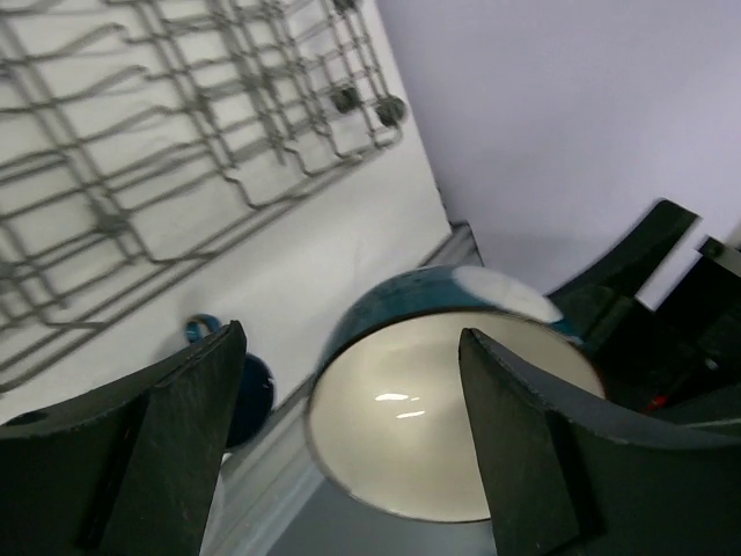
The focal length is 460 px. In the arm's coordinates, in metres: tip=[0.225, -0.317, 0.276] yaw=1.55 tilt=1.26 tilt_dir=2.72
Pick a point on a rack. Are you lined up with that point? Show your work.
Rack: pixel (168, 126)
Spot straight below the gripper: (68, 346)
Error right in the picture ~ 0.049 m
Error up in the picture ~ 0.185 m
Picture right, in the arm's axes = (cos(yaw), sin(yaw)) = (cos(1.55), sin(1.55)) = (0.021, 1.000)
Picture up, in the arm's axes = (-sin(yaw), cos(yaw)) = (-1.000, 0.021)
Move = error right * picture right + error up * picture up = 0.049 * (0.021, 1.000) + 0.185 * (-1.000, 0.021) = (-0.184, 0.053) m
Goal = tip + move = (0.225, -0.317) + (-0.184, 0.053) = (0.041, -0.264) m
Length of the move = sqrt((-0.184)**2 + 0.053**2) = 0.191 m
Lined up (within 0.02 m)? 0.191 >= 0.02, so no
